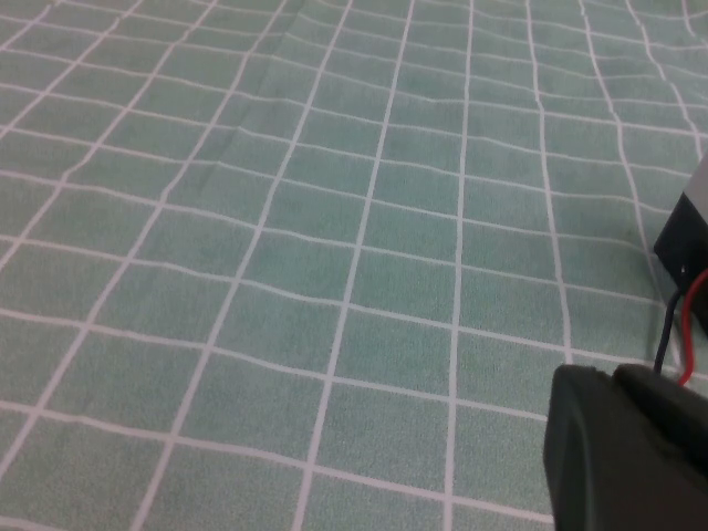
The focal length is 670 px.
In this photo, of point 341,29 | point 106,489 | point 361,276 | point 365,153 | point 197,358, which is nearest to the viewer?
point 106,489

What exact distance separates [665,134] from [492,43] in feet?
0.494

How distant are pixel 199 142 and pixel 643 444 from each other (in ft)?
1.074

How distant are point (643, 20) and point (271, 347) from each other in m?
0.489

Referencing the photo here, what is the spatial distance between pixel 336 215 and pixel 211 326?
9.7 centimetres

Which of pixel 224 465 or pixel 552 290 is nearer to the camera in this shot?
pixel 224 465

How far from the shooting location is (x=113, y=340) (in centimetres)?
26.7

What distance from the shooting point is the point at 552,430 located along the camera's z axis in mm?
116

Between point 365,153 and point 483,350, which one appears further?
point 365,153

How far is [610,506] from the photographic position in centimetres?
7.4

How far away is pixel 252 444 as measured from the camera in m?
0.239

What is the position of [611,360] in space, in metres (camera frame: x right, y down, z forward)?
(0.112, 0.036, 0.286)

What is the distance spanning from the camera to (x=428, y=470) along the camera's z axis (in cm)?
23.8

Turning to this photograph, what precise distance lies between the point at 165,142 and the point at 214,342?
0.151 metres

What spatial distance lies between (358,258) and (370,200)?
47mm

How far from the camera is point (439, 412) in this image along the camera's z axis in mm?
257

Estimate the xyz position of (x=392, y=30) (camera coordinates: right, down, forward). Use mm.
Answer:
(35, -186, 514)

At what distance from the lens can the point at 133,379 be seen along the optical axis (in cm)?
25.4

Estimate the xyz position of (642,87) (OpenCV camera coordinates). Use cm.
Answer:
(21.0, -13.3, 48.2)

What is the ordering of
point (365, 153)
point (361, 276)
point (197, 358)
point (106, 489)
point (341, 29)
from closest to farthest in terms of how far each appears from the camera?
point (106, 489), point (197, 358), point (361, 276), point (365, 153), point (341, 29)

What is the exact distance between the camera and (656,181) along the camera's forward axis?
0.391 m

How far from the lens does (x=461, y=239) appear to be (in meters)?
0.336

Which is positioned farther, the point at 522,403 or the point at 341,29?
the point at 341,29
